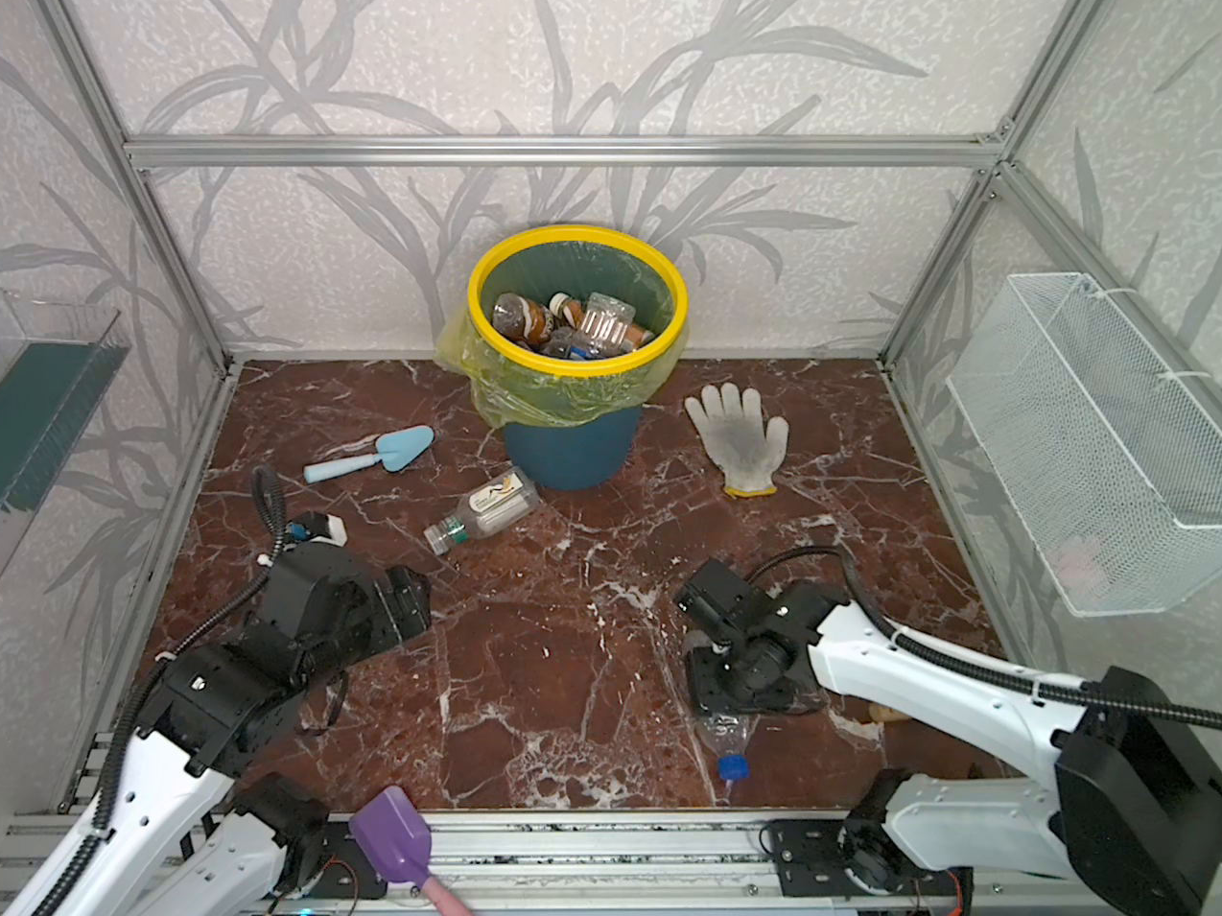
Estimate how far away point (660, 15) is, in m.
0.864
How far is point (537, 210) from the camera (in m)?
1.071
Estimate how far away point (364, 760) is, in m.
0.821
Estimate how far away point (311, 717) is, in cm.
85.1
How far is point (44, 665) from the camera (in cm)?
83.8
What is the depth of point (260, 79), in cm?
91.3
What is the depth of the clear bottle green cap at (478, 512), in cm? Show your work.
Edges: (430, 553), (525, 472)
Physical span ≈ 17.1 cm
Apparent span = sqrt((525 - 430)^2 + (553 - 472)^2) = 125 px
Focal length ≈ 710 px
Distance from the camera = focal length * physical span / apparent span = 710 * 17.1 / 125 = 97.1 cm
